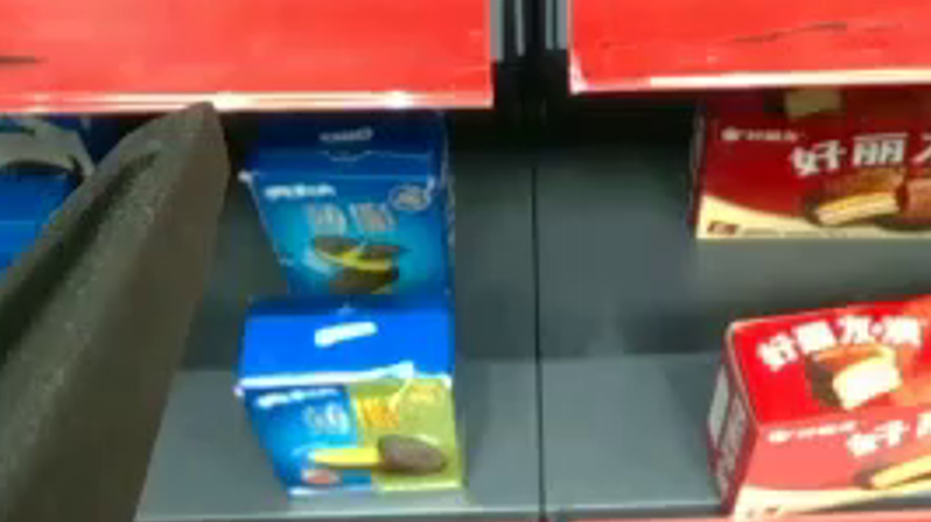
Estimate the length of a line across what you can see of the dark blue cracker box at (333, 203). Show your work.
True size ≈ 10.1 cm
Endpoints: (257, 203), (449, 203)
Size in the image = 449 − 257 = 192 px
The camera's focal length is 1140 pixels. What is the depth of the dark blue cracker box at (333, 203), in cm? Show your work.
Distance from the camera = focal length × true size / size in the image = 1140 × 10.1 / 192 = 60.0 cm
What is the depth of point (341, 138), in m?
0.587
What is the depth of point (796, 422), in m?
0.535
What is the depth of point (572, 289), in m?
0.686
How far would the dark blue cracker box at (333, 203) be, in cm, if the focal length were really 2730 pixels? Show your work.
Distance from the camera = focal length × true size / size in the image = 2730 × 10.1 / 192 = 143.6 cm
